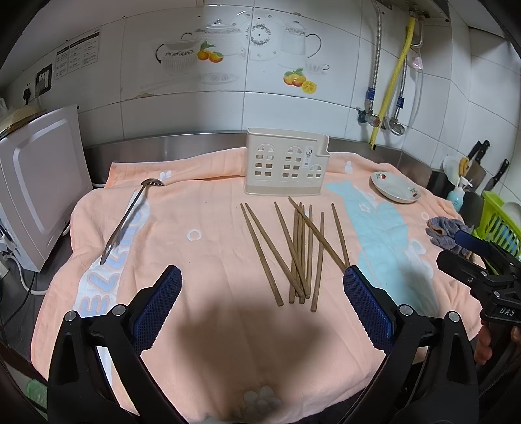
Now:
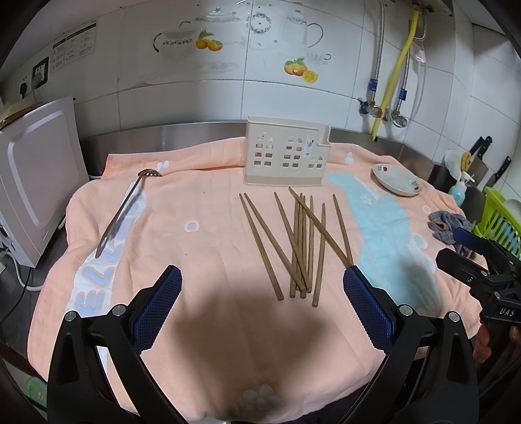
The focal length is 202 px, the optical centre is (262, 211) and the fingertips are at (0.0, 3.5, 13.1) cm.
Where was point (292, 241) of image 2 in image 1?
[291, 250]
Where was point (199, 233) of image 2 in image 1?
[202, 241]
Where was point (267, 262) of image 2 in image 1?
[267, 270]
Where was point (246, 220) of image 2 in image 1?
[246, 229]
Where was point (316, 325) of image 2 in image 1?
[315, 330]
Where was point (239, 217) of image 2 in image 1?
[240, 225]
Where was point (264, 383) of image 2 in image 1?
[265, 384]
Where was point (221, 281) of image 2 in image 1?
[223, 288]
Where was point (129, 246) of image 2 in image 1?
[133, 253]
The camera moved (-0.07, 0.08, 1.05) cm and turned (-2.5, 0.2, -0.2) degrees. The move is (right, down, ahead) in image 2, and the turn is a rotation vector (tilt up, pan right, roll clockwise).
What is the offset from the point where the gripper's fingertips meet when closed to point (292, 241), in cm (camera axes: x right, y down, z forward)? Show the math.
Match in image 1: (291, 250)
Lens distortion: small
Corrected for the turn = (291, 250) rotated by (2.5, -0.2, 0.2) degrees = (290, 241)
Parallax in x = 290 - 292 = -2 px, too small to triangulate
Depth ≈ 31.0 cm
Right of the camera ≈ 4.7 cm
Down from the camera ≈ 4.8 cm
Offset = (right, down, depth) - fingertips = (4.7, 4.8, 31.0) - (0.0, 3.5, 13.1) = (4.7, 1.3, 17.9) cm
Between the fingers? no
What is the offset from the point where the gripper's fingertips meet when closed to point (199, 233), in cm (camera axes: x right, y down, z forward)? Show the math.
Match in image 1: (202, 241)
Lens distortion: small
Corrected for the turn = (202, 241) rotated by (2.5, -0.2, 0.2) degrees = (201, 232)
Parallax in x = 201 - 199 = 2 px, too small to triangulate
Depth ≈ 31.0 cm
Right of the camera ≈ -10.0 cm
Down from the camera ≈ 3.5 cm
Offset = (right, down, depth) - fingertips = (-10.0, 3.5, 31.0) - (0.0, 3.5, 13.1) = (-10.0, 0.0, 17.9) cm
Between the fingers? no
